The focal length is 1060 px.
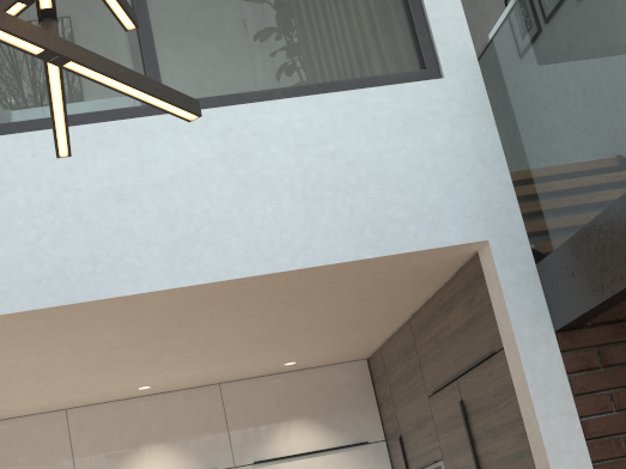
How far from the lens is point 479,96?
437cm

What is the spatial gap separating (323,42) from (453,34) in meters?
0.53

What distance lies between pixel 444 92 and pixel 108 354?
1.84 meters

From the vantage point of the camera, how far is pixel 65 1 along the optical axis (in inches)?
167

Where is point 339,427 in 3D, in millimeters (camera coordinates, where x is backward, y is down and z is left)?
(-5936, 1081, -146)

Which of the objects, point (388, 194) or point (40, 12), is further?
point (388, 194)

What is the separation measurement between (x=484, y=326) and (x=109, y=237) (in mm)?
1545

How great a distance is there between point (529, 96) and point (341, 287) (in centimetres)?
106

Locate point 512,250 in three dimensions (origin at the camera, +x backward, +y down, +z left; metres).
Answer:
(-4.17, 0.06, -0.76)

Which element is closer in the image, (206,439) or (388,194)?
(388,194)

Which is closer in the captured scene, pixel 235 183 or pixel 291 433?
pixel 235 183

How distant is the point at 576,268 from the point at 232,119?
1.40 metres

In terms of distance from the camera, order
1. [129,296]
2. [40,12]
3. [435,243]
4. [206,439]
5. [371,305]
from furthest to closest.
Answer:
[206,439] > [371,305] > [435,243] > [129,296] > [40,12]

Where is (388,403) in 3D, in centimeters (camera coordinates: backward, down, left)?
(-582, 92, -41)

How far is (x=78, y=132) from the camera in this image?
4.02 m

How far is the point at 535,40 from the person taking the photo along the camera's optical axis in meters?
4.01

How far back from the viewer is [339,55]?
4.38 meters

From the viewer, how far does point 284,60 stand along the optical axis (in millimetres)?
4328

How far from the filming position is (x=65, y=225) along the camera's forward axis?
389 centimetres

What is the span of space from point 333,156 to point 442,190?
0.44 metres

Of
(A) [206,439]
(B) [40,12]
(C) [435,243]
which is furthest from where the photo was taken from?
(A) [206,439]

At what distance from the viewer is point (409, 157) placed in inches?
166

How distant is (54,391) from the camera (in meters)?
5.21
